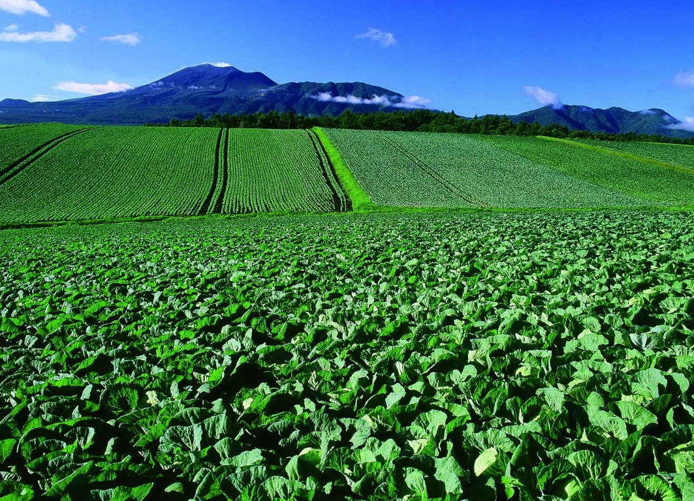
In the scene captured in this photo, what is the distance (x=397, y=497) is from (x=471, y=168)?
66.6 metres

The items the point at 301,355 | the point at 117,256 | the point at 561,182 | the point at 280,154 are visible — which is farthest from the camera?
the point at 280,154

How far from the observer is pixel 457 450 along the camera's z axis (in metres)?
3.44

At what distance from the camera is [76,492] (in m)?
3.04

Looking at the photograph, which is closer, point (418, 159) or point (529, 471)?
point (529, 471)

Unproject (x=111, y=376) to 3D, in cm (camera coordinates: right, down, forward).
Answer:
(-275, 148, 535)

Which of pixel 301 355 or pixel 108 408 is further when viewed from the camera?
pixel 301 355

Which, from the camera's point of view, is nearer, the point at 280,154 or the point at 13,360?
the point at 13,360

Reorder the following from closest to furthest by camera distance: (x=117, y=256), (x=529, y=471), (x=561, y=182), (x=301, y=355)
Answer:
1. (x=529, y=471)
2. (x=301, y=355)
3. (x=117, y=256)
4. (x=561, y=182)

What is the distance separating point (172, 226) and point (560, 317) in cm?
3150

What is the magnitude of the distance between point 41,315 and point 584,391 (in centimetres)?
900

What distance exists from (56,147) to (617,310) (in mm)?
79396

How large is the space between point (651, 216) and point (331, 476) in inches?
1003

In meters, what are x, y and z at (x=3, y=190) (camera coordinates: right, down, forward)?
(-39.03, -6.87, 51.62)

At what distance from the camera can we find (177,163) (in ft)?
214

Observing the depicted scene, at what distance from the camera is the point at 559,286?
27.0 feet

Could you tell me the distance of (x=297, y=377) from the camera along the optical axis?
16.2ft

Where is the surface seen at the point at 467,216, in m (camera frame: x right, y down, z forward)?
(7.38, -2.07, 28.67)

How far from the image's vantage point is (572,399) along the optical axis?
3.97m

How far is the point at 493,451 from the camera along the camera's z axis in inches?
125

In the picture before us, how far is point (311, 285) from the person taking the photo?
31.7 ft

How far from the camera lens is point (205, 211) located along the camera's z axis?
156 ft

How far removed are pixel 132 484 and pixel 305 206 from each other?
45544mm
